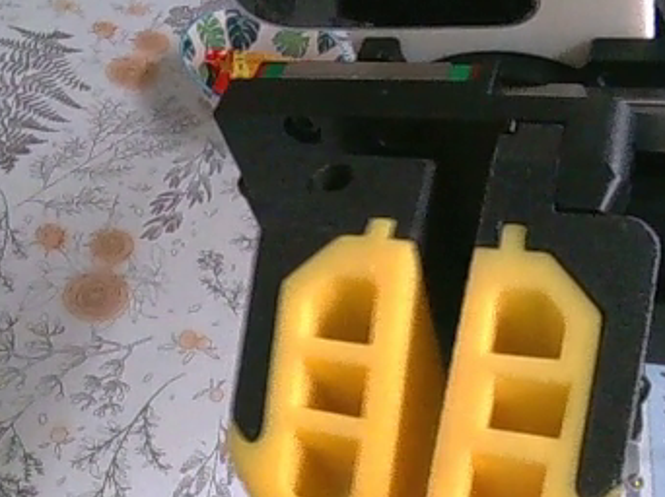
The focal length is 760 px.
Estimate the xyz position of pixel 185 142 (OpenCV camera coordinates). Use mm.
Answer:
(-109, -78, 583)

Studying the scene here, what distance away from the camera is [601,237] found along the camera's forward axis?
10.4 centimetres

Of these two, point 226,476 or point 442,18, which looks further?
point 226,476

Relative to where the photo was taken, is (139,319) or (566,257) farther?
(139,319)

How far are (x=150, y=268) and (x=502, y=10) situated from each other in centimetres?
42.8

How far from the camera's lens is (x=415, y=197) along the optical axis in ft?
0.39

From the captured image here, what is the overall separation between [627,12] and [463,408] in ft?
0.23

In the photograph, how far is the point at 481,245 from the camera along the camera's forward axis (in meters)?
0.11

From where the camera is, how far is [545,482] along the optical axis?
0.317 feet

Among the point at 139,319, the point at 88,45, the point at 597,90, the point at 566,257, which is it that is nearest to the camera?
the point at 566,257

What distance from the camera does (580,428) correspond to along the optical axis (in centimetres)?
9.7

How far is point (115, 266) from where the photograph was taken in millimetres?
500

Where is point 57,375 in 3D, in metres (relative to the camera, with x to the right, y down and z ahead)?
(-0.160, 0.075, 0.444)

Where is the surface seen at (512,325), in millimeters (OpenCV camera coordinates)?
(27, 11, 110)

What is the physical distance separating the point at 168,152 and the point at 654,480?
16.05 inches

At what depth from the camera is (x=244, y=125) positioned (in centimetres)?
13.5

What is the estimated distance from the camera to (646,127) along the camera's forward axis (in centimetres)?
12.2

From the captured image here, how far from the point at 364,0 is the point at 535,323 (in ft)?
0.17

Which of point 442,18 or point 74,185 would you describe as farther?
point 74,185

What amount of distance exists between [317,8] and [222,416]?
368 mm

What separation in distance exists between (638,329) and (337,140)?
59 mm

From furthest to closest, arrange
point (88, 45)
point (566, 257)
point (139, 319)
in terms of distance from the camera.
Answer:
point (88, 45) → point (139, 319) → point (566, 257)

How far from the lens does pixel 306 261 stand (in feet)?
0.39
